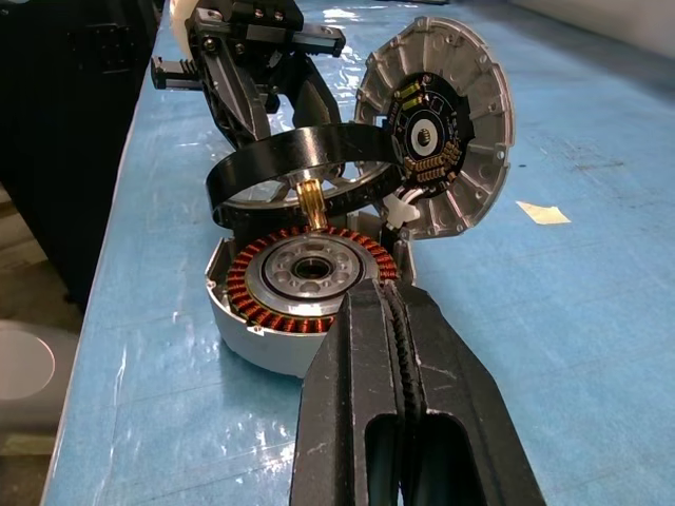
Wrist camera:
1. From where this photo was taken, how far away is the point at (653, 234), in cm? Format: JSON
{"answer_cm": 26.6}
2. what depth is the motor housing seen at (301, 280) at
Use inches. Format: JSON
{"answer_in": 6.7}
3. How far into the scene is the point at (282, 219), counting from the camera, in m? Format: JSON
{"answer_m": 0.196}
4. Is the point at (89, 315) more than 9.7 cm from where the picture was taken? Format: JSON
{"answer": true}
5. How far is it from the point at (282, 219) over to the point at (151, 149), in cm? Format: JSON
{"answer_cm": 19.7}
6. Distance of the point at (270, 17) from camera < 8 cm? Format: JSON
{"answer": false}
